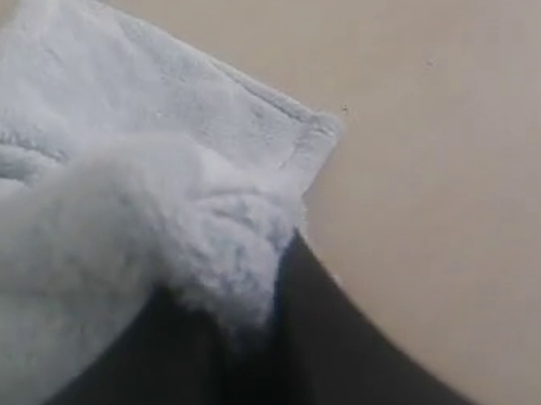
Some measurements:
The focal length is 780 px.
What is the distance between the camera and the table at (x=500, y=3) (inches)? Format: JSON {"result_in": 22.0}
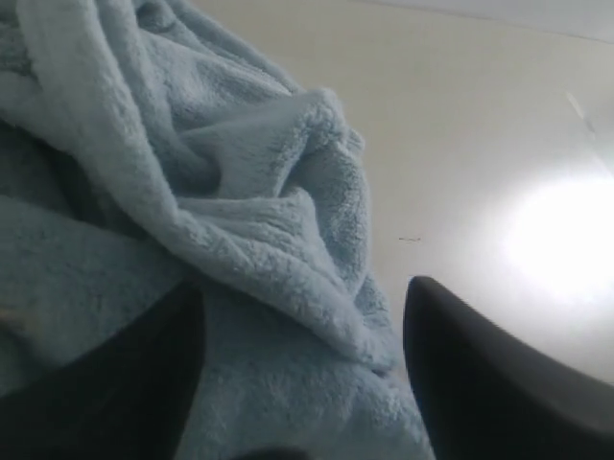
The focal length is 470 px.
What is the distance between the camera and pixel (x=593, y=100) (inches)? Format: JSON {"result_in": 26.3}
